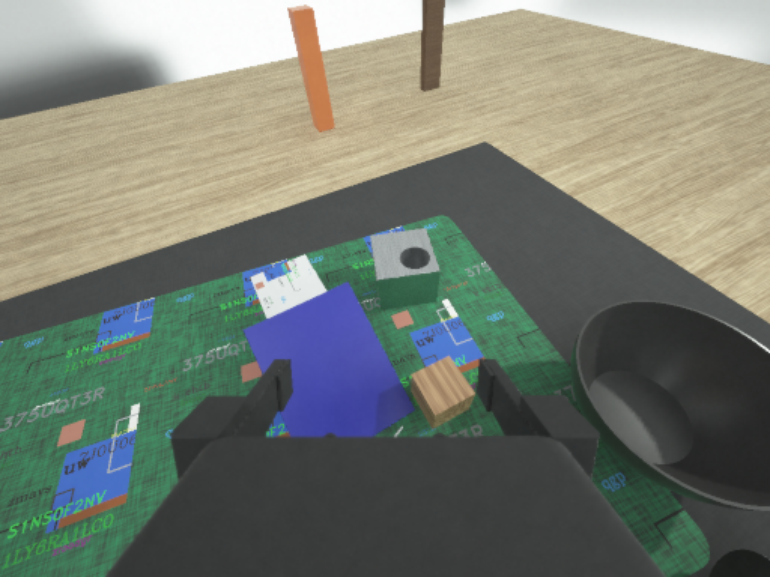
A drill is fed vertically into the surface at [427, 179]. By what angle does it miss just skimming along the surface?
90 degrees.
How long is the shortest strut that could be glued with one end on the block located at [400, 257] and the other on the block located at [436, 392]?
78mm.
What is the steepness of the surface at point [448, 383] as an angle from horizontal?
0 degrees.
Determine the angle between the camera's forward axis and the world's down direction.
39 degrees.
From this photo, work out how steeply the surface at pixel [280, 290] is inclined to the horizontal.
0 degrees.
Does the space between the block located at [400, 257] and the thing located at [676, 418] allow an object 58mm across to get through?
Yep.
